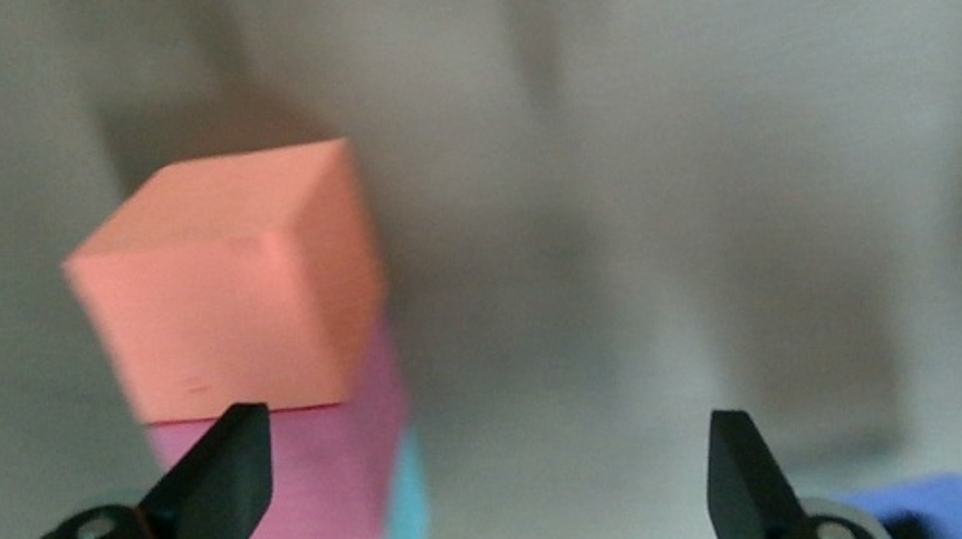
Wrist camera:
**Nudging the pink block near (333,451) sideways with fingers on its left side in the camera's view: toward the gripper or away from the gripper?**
toward the gripper

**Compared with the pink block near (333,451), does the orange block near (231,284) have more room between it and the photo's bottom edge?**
yes

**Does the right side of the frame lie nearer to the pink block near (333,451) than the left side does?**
no

